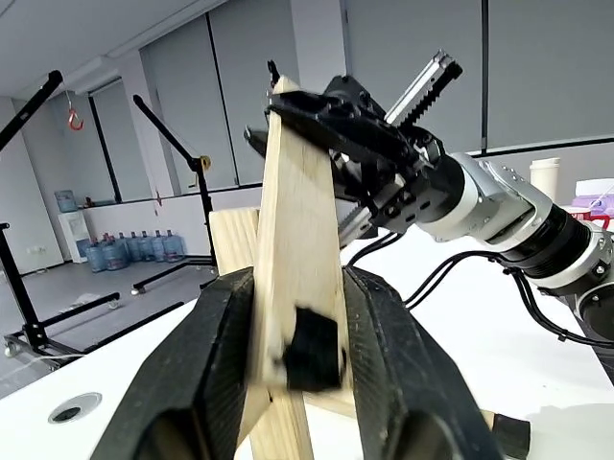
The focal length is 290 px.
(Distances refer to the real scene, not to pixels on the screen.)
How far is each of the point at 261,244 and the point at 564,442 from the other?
32.5cm

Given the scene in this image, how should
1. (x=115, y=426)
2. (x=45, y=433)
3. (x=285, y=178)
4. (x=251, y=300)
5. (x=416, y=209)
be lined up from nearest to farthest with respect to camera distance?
(x=115, y=426)
(x=251, y=300)
(x=285, y=178)
(x=416, y=209)
(x=45, y=433)

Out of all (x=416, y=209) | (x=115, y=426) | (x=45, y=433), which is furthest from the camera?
(x=45, y=433)

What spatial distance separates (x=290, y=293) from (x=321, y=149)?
0.09 meters

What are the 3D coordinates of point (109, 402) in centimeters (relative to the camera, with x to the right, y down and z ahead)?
(-24.2, 18.6, 35.8)

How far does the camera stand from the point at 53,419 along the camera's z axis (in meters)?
0.34

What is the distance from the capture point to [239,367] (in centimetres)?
6.9

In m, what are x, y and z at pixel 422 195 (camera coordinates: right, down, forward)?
(0.078, -0.037, 0.195)

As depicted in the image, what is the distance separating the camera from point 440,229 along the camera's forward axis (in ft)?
0.77

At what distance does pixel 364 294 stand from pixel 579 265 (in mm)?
256

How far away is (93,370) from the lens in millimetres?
428

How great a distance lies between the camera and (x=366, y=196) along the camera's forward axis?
20.0cm

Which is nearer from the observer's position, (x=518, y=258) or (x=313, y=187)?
(x=313, y=187)

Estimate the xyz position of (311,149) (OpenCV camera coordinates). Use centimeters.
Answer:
(0.2, -4.9, 13.9)

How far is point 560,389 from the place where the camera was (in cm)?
29.9

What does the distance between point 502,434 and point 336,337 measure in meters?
0.25

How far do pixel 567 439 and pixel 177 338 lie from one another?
346 millimetres

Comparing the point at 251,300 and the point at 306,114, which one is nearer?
the point at 251,300

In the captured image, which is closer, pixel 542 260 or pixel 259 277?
pixel 259 277

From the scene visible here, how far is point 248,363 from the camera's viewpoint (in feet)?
0.24

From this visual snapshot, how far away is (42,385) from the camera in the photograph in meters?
0.40

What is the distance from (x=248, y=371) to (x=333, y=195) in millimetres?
86

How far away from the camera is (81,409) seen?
0.35 m
